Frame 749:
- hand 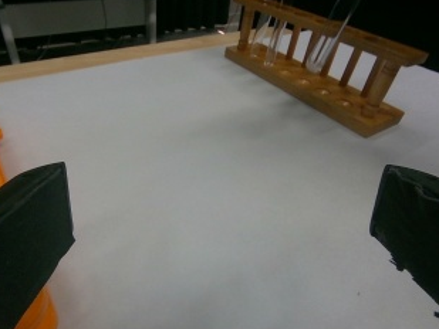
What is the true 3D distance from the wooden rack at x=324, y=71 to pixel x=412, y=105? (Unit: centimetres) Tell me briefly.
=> 11.8 centimeters or so.
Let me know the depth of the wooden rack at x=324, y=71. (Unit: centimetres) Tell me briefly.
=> Somewhere near 41.1 centimeters.
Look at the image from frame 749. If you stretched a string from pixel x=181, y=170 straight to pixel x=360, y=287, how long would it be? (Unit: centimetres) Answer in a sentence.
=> My estimate is 14.9 centimeters.
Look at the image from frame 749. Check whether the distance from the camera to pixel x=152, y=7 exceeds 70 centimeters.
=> Yes.
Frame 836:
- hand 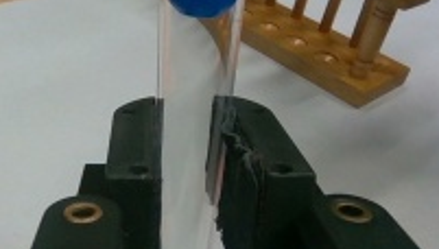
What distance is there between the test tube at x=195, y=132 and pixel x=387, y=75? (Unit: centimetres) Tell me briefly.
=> ~33.4 centimeters
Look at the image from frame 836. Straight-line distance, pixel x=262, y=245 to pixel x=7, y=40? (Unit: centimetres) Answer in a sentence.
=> The distance is about 34.5 centimeters.
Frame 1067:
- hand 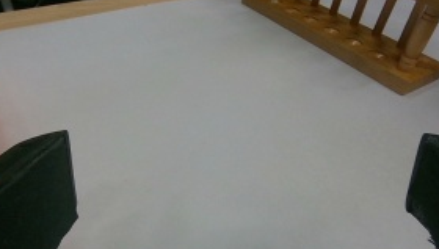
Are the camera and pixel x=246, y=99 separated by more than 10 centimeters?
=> Yes.
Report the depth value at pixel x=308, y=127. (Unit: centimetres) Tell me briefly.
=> Approximately 26.5 centimeters.
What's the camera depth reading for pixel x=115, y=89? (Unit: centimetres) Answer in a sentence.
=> The camera is 27.8 centimeters from pixel x=115, y=89.
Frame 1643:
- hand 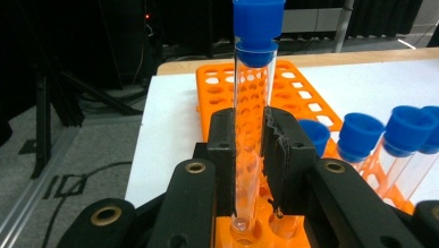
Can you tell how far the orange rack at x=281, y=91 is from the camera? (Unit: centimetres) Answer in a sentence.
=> The orange rack at x=281, y=91 sits about 25.7 centimeters away.
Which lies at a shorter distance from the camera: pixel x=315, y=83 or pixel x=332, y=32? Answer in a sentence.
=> The closer one is pixel x=315, y=83.
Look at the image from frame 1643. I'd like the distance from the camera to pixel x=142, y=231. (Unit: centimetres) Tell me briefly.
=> 6.6 centimeters.
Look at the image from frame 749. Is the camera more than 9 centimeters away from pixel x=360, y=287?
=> Yes.
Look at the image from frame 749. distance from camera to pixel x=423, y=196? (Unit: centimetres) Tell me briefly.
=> Approximately 7.4 centimeters.
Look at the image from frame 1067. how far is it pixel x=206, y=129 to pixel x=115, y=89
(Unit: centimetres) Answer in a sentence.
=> It's about 8.7 centimeters.
